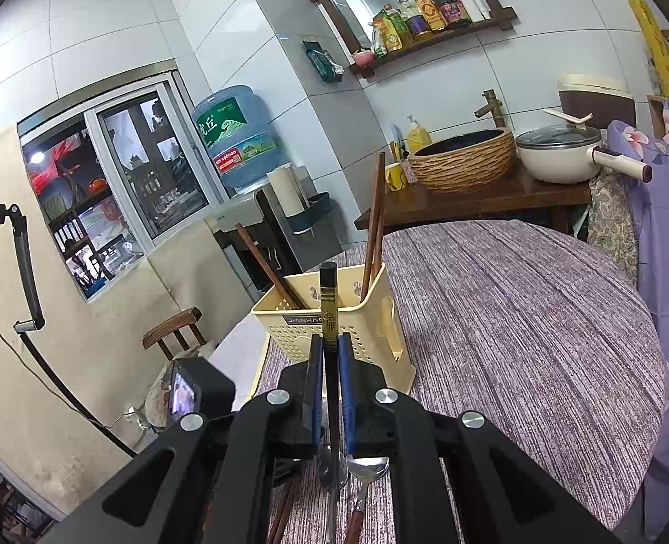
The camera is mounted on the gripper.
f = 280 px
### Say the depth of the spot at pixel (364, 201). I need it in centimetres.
105.3 centimetres

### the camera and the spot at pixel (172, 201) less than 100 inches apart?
yes

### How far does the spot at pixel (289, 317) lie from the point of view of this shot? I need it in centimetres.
26.8 centimetres

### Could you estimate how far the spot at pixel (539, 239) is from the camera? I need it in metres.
0.418 metres

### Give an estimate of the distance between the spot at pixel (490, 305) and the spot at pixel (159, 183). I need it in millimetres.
1233 millimetres

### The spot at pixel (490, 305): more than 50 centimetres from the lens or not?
no

